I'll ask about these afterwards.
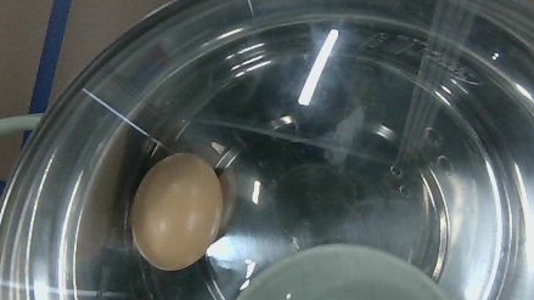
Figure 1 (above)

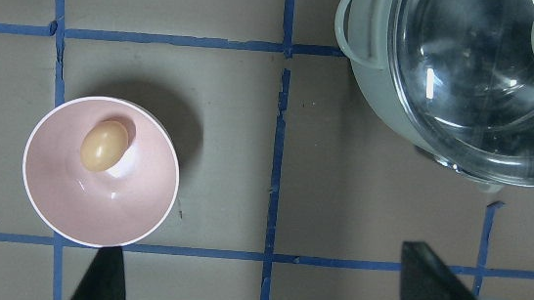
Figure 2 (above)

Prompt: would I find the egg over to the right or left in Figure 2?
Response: left

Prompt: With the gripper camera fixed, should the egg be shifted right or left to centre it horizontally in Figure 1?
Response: right

